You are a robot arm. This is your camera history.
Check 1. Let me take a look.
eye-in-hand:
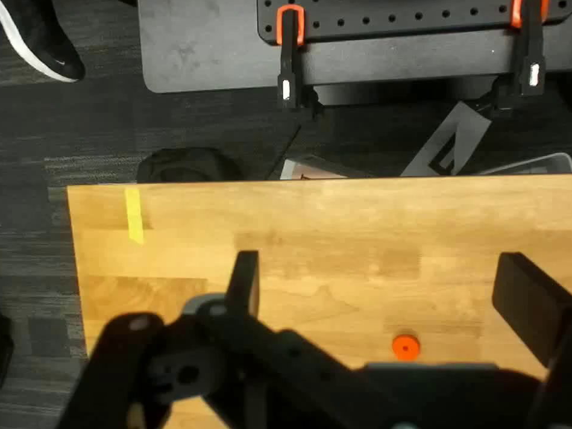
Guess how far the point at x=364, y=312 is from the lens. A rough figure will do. 64 centimetres
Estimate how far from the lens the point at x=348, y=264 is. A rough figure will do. 63 centimetres
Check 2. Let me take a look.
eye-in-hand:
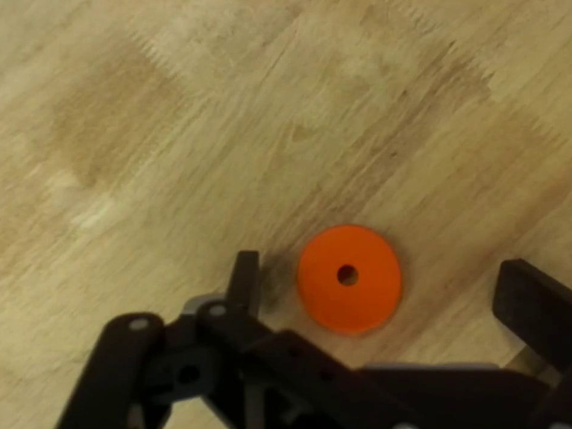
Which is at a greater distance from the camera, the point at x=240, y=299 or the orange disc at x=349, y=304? the orange disc at x=349, y=304
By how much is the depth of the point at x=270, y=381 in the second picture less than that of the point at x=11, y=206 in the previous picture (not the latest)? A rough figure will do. 181 centimetres
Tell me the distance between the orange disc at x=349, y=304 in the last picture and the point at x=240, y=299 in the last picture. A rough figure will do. 4 centimetres
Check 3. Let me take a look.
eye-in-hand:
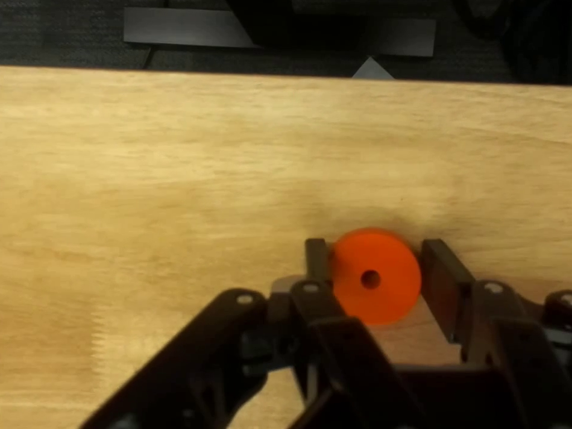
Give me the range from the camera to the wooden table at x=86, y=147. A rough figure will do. 18 centimetres
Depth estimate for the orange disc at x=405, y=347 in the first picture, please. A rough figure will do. 62 centimetres
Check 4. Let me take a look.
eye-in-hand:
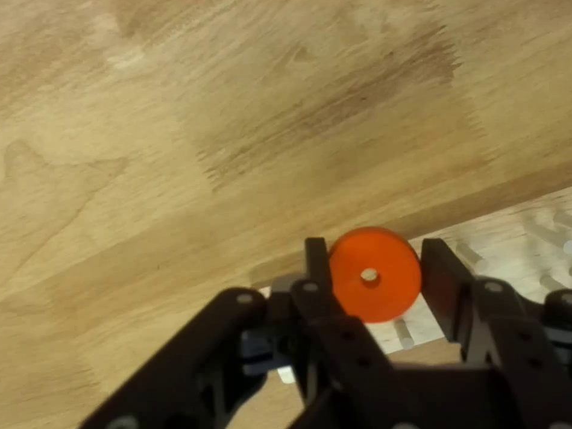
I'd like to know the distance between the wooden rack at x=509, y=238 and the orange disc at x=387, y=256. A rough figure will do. 9 centimetres
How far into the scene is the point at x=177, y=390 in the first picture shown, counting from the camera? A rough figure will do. 11 centimetres
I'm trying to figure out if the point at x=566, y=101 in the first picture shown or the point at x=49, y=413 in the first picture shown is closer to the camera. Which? the point at x=566, y=101 in the first picture shown
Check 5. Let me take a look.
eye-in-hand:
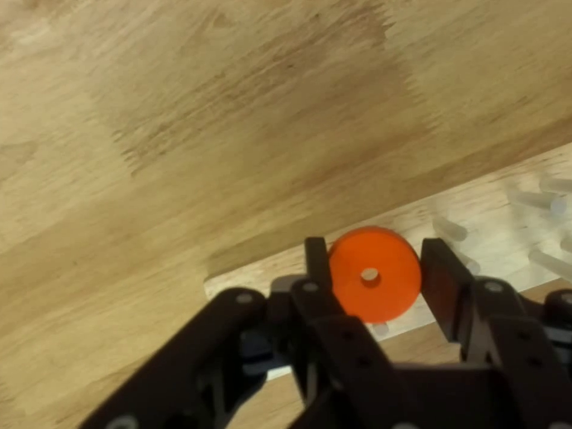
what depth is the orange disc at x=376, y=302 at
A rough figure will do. 17 centimetres
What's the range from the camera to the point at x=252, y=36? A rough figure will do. 20 centimetres
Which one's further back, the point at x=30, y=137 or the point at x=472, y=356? the point at x=30, y=137
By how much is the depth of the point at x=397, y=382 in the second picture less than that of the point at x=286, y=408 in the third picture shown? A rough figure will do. 10 centimetres
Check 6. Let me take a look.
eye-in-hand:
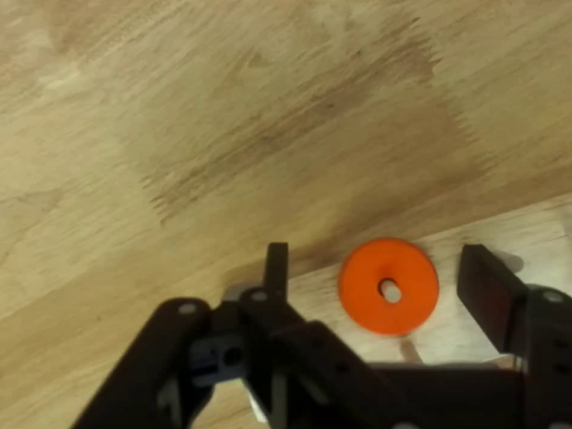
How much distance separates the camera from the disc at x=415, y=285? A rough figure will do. 18 centimetres
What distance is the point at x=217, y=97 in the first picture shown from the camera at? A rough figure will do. 151 centimetres
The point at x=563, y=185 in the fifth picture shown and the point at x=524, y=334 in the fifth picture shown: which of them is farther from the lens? the point at x=563, y=185 in the fifth picture shown
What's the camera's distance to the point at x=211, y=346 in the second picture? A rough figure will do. 11 centimetres
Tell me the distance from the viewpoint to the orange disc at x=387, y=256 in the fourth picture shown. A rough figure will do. 16 centimetres
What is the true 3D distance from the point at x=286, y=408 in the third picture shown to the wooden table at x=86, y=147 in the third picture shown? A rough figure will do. 14 centimetres
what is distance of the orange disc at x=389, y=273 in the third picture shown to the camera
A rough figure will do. 16 centimetres
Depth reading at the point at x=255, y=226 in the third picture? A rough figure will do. 18 centimetres
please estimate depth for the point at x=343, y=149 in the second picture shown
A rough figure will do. 17 centimetres
